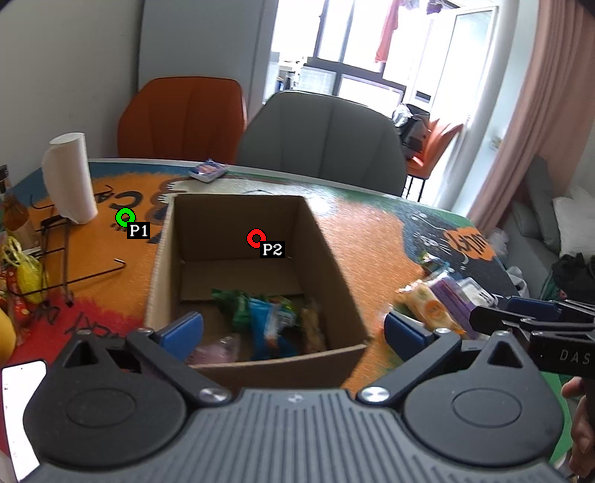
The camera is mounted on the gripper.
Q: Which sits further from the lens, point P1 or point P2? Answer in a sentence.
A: Between point P2 and point P1, the one lying at greater depth is point P1.
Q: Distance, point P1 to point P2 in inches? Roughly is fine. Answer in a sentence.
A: The distance from point P1 to point P2 is 9 inches.
